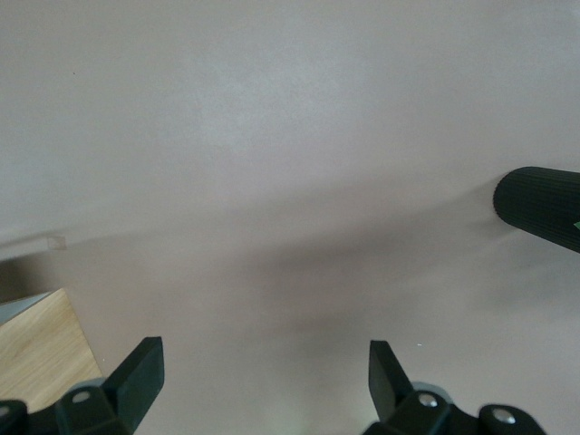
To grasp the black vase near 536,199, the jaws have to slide right.
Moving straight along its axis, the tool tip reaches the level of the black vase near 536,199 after 11.1 inches.
